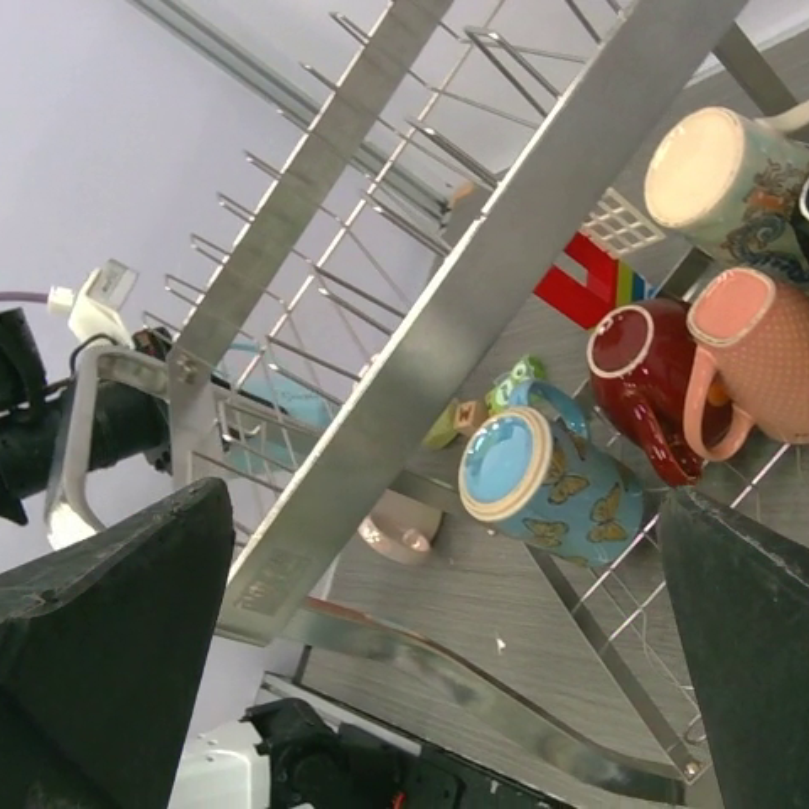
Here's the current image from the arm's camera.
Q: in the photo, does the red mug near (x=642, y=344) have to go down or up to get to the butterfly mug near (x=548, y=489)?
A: down
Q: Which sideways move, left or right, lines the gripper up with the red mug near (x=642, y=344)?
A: right
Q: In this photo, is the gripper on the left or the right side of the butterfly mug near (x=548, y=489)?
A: left
